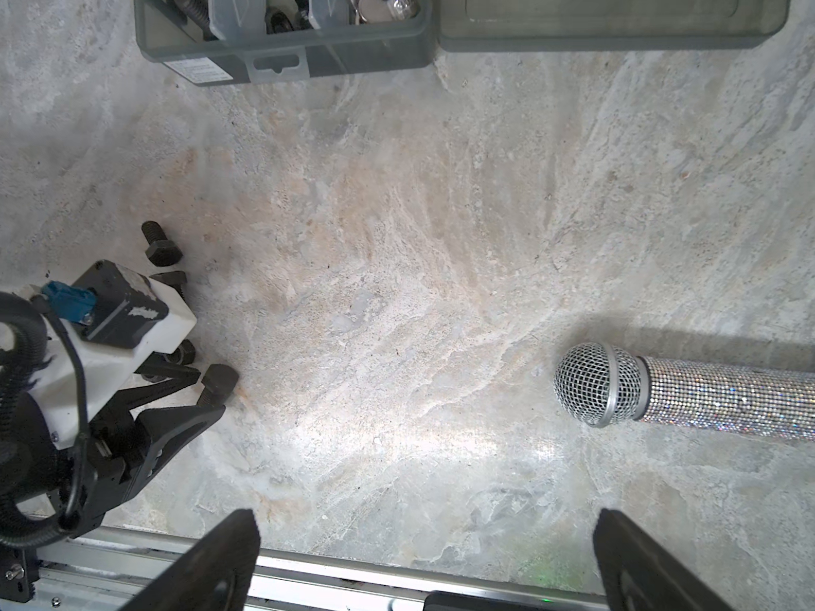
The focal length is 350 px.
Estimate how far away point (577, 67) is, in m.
0.23
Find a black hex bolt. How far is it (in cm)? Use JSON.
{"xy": [164, 253], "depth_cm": 28.7}
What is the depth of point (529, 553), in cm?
27.3
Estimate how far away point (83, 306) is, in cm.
19.5
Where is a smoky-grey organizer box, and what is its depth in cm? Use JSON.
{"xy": [463, 24], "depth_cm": 23.9}
